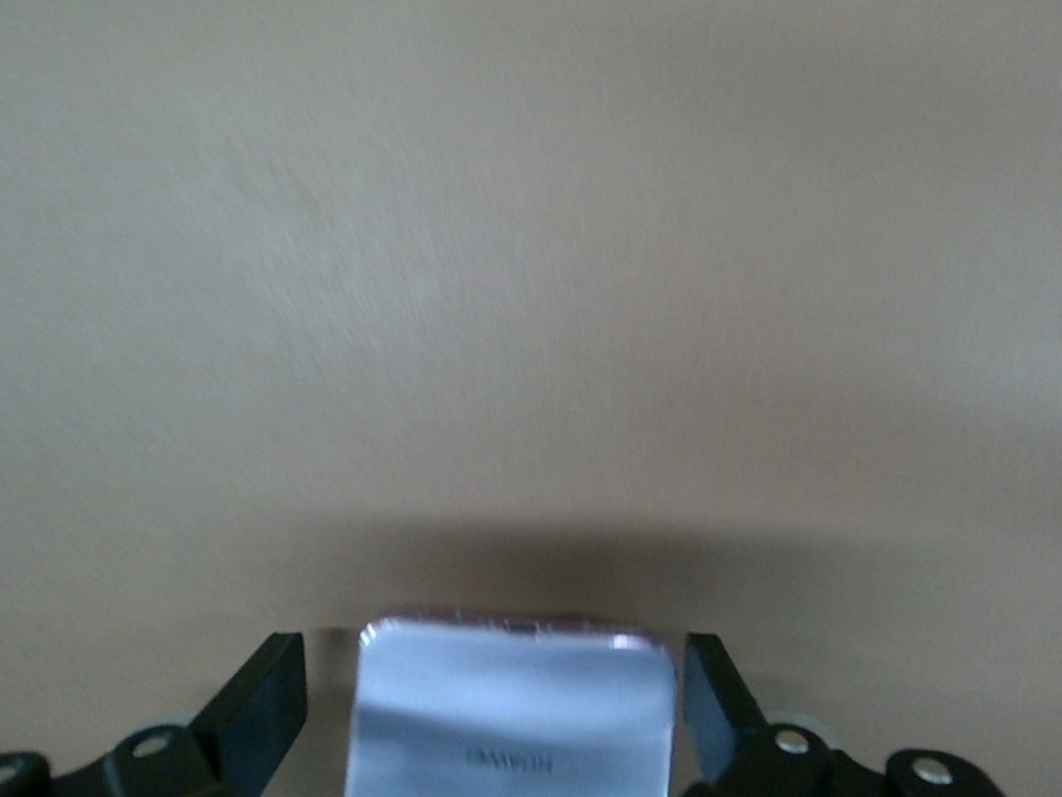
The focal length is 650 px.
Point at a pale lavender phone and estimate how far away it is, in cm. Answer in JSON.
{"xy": [470, 706], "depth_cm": 13.5}
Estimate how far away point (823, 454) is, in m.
0.168
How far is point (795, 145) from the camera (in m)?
0.169
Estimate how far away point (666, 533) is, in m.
0.166
